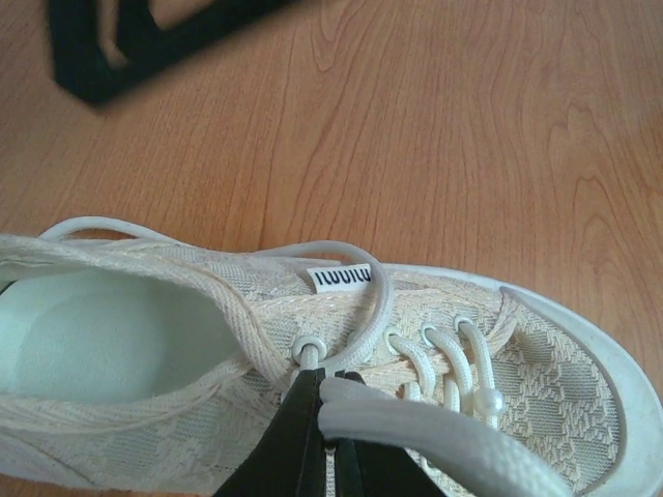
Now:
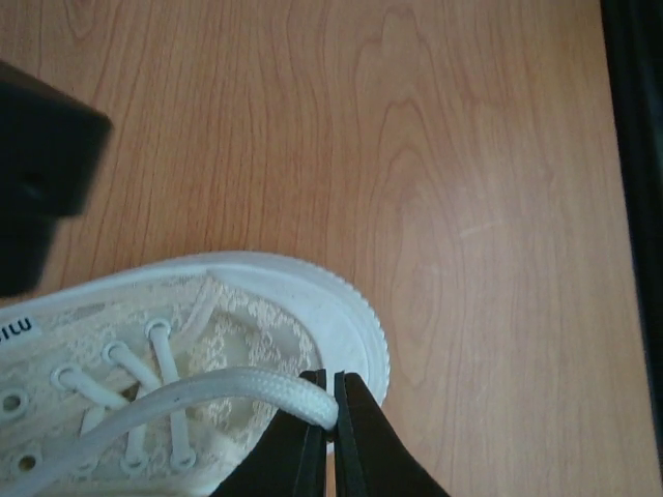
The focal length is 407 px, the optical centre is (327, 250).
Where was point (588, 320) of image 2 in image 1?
out of view
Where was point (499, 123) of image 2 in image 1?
out of view
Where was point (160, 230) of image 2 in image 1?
[384, 245]
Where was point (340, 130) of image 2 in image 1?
[540, 191]
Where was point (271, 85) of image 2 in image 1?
[480, 141]
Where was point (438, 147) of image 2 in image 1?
[623, 222]
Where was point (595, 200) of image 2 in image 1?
out of view
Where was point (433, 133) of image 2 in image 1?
[617, 209]
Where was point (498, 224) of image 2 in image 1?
out of view
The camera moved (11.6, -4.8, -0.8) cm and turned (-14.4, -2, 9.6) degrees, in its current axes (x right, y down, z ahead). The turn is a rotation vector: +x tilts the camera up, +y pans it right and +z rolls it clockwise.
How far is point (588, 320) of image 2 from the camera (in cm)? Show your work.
Same point in image 1: out of view, so can't triangulate
Depth by eye: about 22.6 cm
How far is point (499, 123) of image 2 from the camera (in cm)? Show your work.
Same point in image 1: out of view, so can't triangulate
Depth by eye: about 24.1 cm
